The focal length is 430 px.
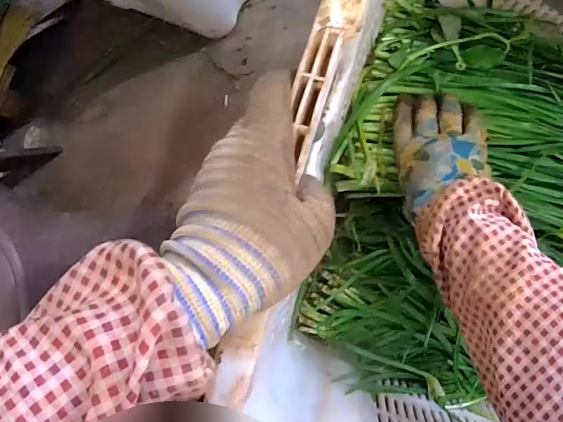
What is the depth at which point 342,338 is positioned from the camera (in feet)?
1.465

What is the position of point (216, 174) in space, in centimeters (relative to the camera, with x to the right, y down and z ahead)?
(-3.2, -1.9, 21.3)

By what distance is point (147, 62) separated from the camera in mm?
618

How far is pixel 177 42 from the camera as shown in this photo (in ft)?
1.993

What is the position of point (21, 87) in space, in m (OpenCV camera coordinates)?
(-0.469, -0.232, 0.650)

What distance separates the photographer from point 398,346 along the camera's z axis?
0.438m

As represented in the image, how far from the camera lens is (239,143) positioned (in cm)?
21.2

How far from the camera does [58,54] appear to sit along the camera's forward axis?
0.638 meters

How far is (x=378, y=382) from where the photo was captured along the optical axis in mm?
440

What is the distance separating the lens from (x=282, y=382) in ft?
1.203

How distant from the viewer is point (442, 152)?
0.359 meters

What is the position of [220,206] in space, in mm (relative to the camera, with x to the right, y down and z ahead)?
(-29, -2, 205)
